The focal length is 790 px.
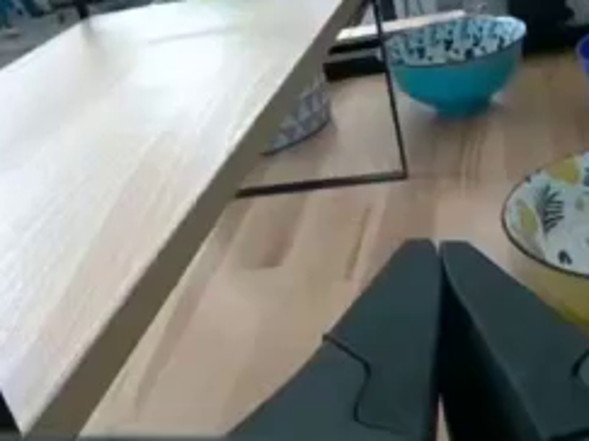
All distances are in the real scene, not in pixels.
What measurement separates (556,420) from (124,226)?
7.02 inches

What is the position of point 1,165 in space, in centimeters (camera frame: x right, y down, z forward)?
(-10.8, -2.1, 30.2)

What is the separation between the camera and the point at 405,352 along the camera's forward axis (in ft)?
0.236

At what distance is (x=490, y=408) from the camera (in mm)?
77

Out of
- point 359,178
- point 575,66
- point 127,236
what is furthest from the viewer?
point 575,66

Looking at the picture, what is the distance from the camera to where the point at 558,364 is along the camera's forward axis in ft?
0.228

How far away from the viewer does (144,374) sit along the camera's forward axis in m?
0.416

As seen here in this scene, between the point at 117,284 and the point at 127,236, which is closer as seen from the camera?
the point at 117,284

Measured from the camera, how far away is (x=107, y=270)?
0.205 metres

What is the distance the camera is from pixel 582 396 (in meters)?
0.064

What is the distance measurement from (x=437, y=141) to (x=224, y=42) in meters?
0.234

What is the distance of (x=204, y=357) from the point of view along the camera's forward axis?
1.370 feet

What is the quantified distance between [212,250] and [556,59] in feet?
1.184

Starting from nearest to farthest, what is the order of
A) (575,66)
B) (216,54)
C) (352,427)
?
(352,427)
(216,54)
(575,66)

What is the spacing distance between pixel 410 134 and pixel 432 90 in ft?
0.129

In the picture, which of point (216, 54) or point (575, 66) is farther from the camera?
point (575, 66)

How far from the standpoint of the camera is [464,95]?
601 mm

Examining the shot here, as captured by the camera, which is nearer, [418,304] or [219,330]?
[418,304]

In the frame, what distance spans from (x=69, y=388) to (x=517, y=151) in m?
0.425

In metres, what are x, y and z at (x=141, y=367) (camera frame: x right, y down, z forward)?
(-0.077, 0.074, 0.423)

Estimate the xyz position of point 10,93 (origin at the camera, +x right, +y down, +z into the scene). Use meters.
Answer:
(-0.142, -0.065, 0.407)

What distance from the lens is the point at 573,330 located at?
0.251 ft

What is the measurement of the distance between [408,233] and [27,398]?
1.097 ft
